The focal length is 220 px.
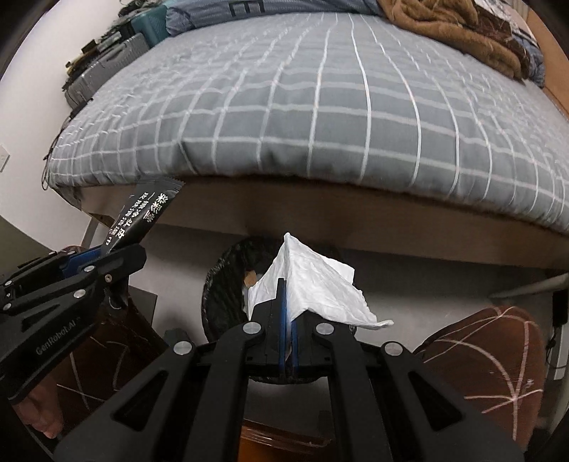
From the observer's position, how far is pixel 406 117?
16.5 cm

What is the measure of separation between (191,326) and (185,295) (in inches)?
4.18

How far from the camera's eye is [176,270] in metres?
0.69

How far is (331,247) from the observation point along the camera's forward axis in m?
0.40

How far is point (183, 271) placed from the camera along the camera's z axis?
68.9 centimetres

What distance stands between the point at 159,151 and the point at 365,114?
235 millimetres

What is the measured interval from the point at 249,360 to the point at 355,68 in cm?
28.8

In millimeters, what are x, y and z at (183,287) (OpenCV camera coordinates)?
(-360, 189, 664)

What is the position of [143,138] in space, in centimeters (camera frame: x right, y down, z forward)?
(-19.4, -12.4, 22.3)

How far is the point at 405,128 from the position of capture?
16.4 centimetres

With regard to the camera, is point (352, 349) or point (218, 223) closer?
point (352, 349)

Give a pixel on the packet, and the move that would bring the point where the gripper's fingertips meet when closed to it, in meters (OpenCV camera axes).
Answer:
[142,220], offset (-0.097, -0.044, -0.010)

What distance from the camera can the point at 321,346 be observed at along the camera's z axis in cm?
7.3

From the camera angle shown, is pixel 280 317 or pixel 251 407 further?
pixel 251 407

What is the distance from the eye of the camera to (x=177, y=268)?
69.7 cm

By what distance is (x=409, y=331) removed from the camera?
52.5 cm

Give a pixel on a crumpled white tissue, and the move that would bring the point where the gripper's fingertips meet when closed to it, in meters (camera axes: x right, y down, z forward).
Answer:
[313, 288], offset (0.011, -0.008, -0.020)

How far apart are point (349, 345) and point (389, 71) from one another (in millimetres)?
286

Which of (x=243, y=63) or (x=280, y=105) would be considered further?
(x=243, y=63)
